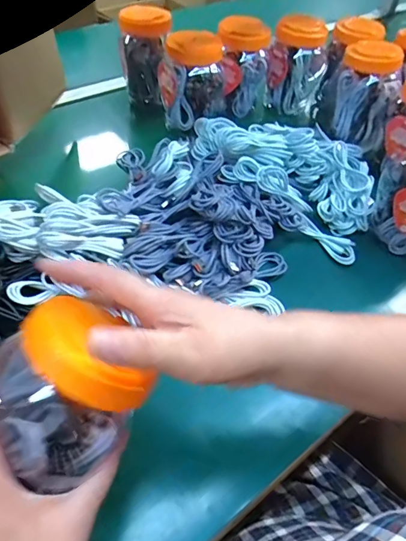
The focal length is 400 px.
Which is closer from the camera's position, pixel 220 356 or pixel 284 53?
pixel 220 356

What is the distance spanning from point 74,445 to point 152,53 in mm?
713

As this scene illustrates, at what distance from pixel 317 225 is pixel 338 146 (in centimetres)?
15.8

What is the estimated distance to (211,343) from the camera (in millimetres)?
232

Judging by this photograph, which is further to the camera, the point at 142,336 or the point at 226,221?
the point at 226,221

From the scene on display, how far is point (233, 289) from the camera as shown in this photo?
1.611ft

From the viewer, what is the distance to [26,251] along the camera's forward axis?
45.8cm

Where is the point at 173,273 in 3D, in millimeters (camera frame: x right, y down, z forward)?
(-36, 3, 476)

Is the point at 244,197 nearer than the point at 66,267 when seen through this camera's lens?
No

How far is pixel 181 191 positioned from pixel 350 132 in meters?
0.41

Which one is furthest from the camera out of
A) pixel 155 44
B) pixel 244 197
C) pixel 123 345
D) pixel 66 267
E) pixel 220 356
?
pixel 155 44

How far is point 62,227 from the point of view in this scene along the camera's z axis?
46.0 centimetres

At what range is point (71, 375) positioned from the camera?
0.746 ft

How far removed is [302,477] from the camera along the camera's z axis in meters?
0.47

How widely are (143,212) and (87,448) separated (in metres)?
0.35

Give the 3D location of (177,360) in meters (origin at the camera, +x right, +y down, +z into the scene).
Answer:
(-0.014, 0.049, 0.219)

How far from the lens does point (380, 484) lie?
1.612 feet

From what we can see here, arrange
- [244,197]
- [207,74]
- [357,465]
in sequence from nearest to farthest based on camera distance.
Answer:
[357,465] → [244,197] → [207,74]

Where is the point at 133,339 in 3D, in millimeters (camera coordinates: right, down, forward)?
(-37, 37, 209)

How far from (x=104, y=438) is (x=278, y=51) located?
741 millimetres

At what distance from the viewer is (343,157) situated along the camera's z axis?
645 millimetres

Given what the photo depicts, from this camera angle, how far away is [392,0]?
1311 millimetres

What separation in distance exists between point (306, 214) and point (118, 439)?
0.45 meters
